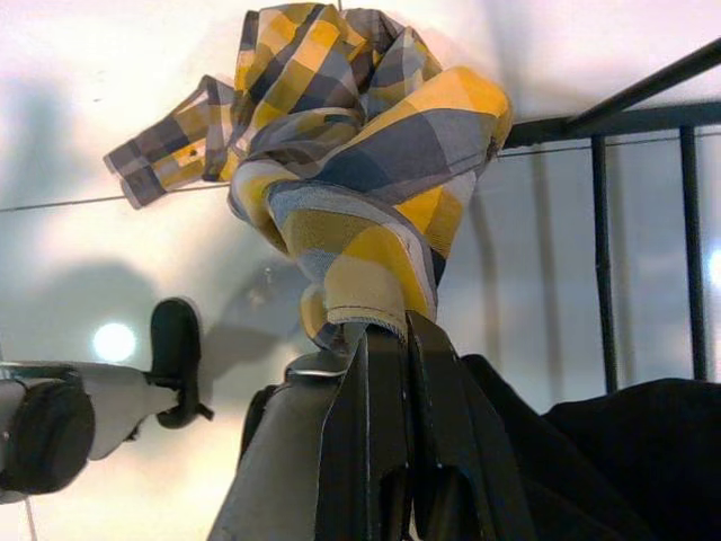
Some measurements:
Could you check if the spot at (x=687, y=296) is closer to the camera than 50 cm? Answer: no
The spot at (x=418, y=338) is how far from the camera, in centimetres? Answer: ~9.0 cm
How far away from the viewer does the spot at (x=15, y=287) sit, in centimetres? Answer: ~66.6 cm
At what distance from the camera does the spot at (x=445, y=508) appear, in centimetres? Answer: ~6.7 cm
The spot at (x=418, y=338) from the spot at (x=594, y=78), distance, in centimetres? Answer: ~69.5 cm
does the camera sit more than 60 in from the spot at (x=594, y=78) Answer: no
